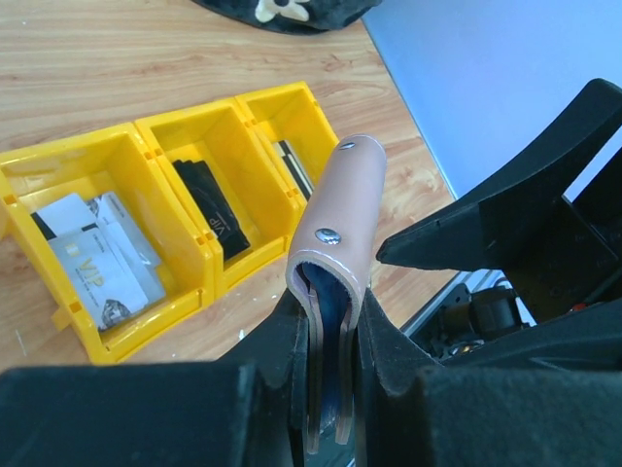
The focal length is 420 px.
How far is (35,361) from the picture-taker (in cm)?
35.0

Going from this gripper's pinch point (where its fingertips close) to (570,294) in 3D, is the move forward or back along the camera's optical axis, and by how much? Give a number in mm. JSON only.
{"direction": "forward", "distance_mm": 30}

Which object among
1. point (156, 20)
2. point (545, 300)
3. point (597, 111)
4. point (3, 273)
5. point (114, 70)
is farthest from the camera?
point (156, 20)

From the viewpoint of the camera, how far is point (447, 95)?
33.50 inches

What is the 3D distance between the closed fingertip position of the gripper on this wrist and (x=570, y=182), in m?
0.11

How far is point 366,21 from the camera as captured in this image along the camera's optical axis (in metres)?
0.91

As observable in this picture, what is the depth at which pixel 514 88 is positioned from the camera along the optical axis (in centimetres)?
76.0

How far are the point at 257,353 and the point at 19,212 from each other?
0.30 meters

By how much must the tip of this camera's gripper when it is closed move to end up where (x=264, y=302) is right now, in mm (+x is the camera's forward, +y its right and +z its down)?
(344, -62, 60)

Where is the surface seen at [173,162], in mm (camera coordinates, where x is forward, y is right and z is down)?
(466, -148, -76)

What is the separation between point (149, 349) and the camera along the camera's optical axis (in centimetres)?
40.2

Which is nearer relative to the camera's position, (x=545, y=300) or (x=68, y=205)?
(x=545, y=300)

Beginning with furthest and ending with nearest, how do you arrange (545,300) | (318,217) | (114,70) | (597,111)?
(114,70), (545,300), (597,111), (318,217)

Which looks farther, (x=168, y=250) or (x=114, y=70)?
(x=114, y=70)

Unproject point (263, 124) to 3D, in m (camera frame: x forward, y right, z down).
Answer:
(0.575, -0.063, -0.148)

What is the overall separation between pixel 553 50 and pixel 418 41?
0.26 metres

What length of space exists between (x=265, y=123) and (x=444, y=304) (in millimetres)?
400

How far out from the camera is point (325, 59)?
2.332 ft

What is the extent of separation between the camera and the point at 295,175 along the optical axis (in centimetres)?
57.3

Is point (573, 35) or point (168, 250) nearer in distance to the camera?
point (168, 250)

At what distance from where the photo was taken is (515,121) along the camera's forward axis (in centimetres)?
77.8

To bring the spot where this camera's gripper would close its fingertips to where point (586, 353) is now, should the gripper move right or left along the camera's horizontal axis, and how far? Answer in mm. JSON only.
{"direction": "right", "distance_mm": 76}

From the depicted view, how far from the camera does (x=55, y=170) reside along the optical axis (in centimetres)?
36.8

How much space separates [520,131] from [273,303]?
595 mm

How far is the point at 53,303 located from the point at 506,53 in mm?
795

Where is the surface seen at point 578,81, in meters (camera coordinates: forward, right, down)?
(0.688, 0.460, -0.262)

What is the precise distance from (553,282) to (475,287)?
1.892 feet
